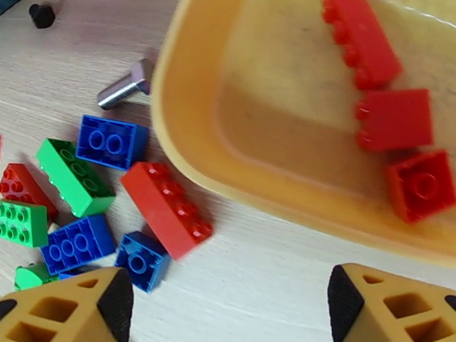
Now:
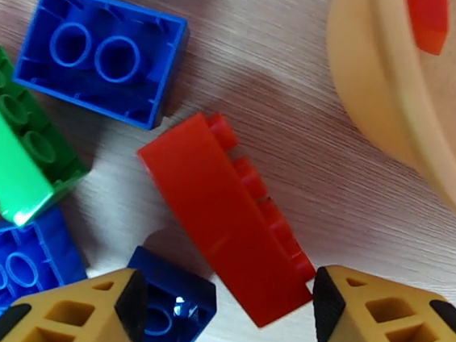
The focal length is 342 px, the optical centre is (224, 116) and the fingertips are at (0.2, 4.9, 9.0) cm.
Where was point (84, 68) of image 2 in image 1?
[103, 149]
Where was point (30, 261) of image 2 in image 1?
[85, 238]
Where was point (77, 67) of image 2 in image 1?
[100, 149]
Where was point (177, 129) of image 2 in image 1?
[131, 169]
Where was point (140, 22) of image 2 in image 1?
[121, 127]
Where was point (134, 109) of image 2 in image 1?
[121, 163]
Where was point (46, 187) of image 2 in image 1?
[90, 200]
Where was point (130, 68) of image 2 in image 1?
[119, 147]
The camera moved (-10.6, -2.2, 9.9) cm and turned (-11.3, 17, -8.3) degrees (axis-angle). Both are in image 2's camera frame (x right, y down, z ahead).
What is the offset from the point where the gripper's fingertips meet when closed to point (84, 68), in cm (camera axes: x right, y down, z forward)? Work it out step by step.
In image 1: (103, 149)
Lens distortion: small
Corrected for the turn = (103, 149) rotated by (11.3, -17, 8.3) degrees = (-29, 51)
Disparity in x = -29 − 84 = -113 px
Pixels from centre = -29 − 224 = -253 px
Depth = (focal length × move right − pixels from centre × move ahead) / disparity = (342 × (-10.6) − (-253) × 9.9) / (-113) = (-3625.2 − (-2504.7)) / (-113) = -1120.5 / (-113) = 9.9 cm
Right of the camera ≈ -4.4 cm
Down from the camera ≈ -1.5 cm
From the fingertips = (right, down, depth) − fingertips = (-4.4, -1.5, 9.9) − (0.2, 4.9, 9.0) = (-4.6, -6.4, 0.9) cm
Between the fingers? no
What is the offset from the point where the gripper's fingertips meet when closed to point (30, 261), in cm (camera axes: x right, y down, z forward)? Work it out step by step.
In image 1: (85, 238)
Lens distortion: small
Corrected for the turn = (85, 238) rotated by (11.3, -17, 8.3) degrees = (-58, 150)
Disparity in y = 150 − 261 = -111 px
Pixels from centre = 150 − 116 = 34 px
Depth = (focal length × move down − pixels from centre × move ahead) / disparity = (342 × (-2.2) − 34 × 9.9) / (-111) = (-752.4 − 336.6) / (-111) = -1089 / (-111) = 9.8 cm
Right of the camera ≈ -7.0 cm
Down from the camera ≈ 5.2 cm
From the fingertips = (right, down, depth) − fingertips = (-7.0, 5.2, 9.8) − (0.2, 4.9, 9.0) = (-7.2, 0.3, 0.8) cm
Between the fingers? no
